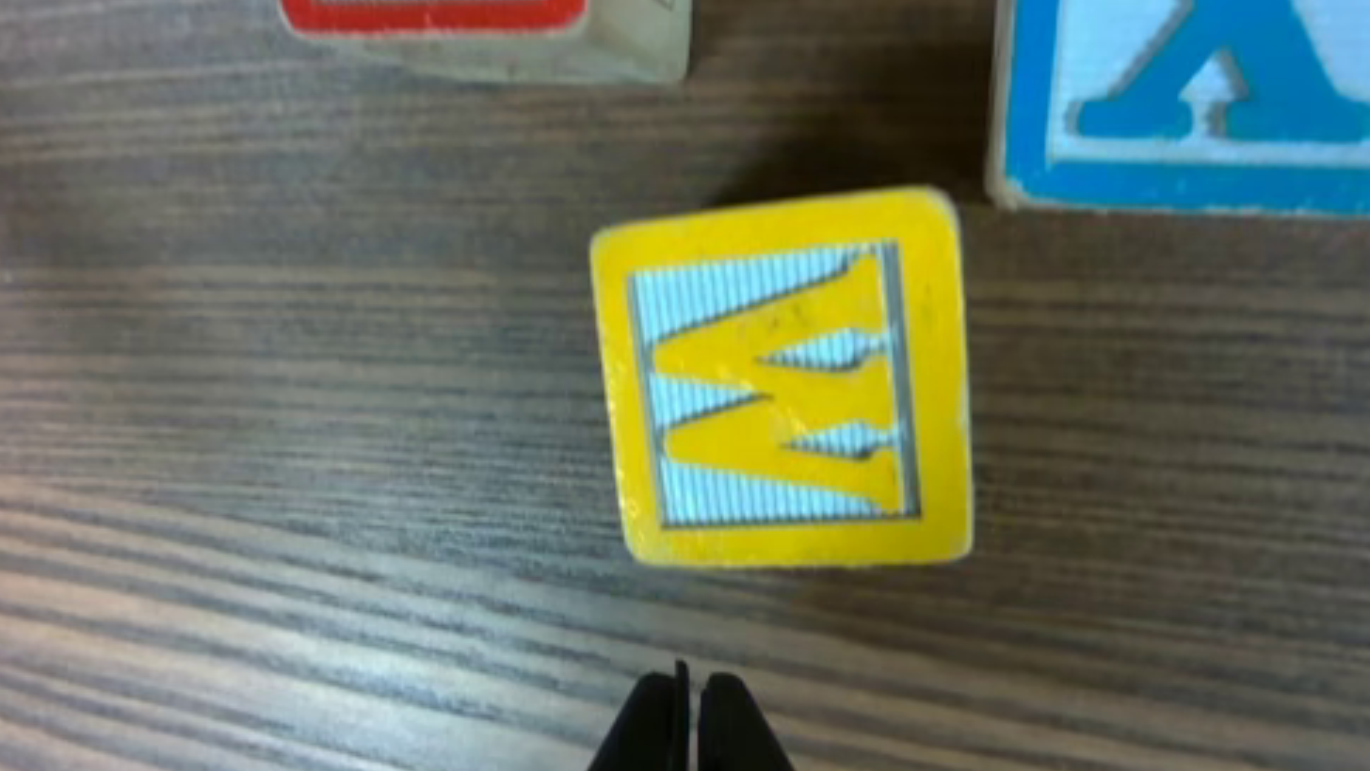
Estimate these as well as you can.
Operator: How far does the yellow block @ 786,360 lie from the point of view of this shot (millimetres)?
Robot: About 74 millimetres
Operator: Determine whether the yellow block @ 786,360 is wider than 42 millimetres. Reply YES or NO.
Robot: NO
